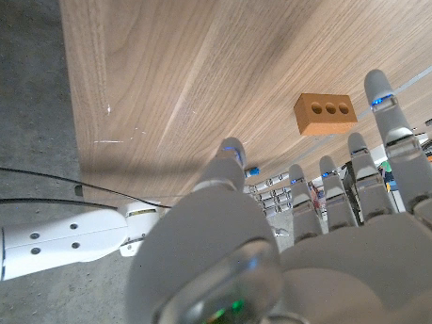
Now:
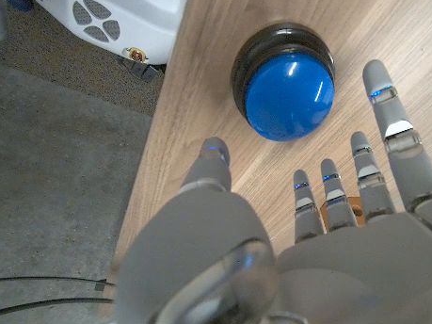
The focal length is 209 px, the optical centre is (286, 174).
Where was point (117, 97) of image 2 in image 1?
out of view
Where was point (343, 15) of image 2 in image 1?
out of view
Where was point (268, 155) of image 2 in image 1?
[226, 22]
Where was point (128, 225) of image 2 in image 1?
[80, 114]
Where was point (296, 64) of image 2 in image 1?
out of view
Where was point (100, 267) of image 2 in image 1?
[78, 178]
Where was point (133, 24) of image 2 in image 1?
out of view
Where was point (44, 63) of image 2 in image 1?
out of view
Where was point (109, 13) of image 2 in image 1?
out of view
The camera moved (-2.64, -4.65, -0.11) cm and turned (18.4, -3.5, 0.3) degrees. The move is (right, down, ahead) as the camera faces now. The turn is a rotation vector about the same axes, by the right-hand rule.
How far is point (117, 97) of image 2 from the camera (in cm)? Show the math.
In image 1: out of view, so can't triangulate
Depth by eye: about 105.6 cm
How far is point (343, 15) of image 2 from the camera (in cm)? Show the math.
In image 1: out of view, so can't triangulate
Depth by eye: about 15.4 cm
